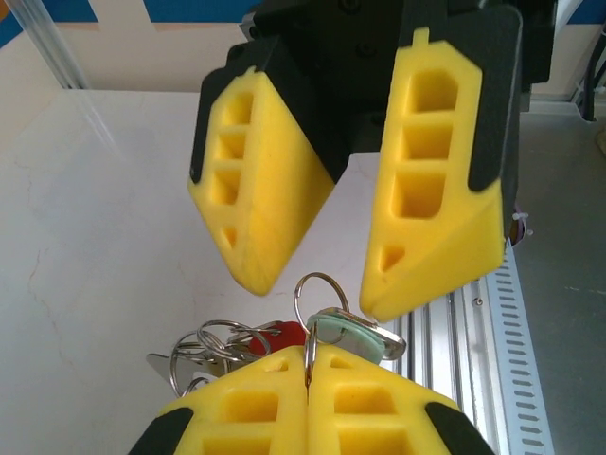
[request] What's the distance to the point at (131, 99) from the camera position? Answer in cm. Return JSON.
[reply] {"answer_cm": 77.3}
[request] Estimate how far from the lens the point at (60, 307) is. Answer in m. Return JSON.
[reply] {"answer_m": 0.482}
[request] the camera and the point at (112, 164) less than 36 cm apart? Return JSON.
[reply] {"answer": false}
